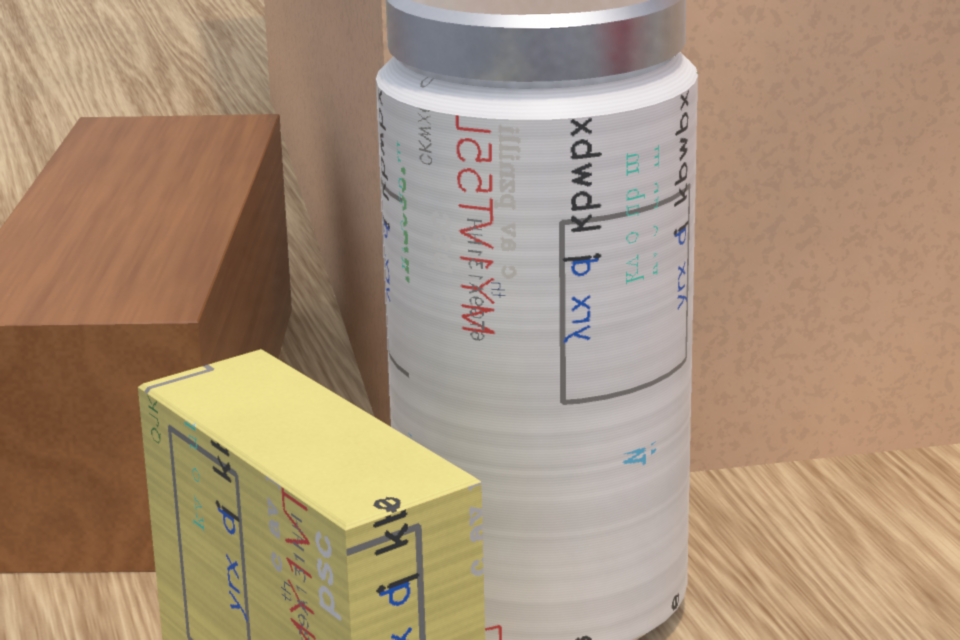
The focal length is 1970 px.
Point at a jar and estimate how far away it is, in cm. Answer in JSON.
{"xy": [548, 292], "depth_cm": 40.7}
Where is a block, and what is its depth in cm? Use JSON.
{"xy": [123, 311], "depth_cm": 47.1}
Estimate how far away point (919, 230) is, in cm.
52.0
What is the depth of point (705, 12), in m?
0.487
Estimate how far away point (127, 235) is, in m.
0.521
